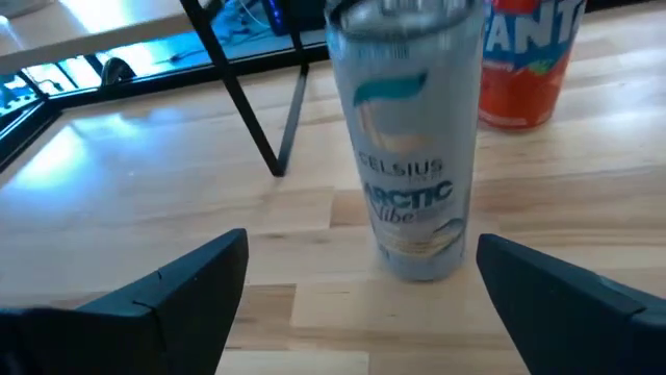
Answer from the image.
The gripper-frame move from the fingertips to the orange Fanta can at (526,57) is 11.9 centimetres right, 5.9 centimetres up and 15.3 centimetres forward.
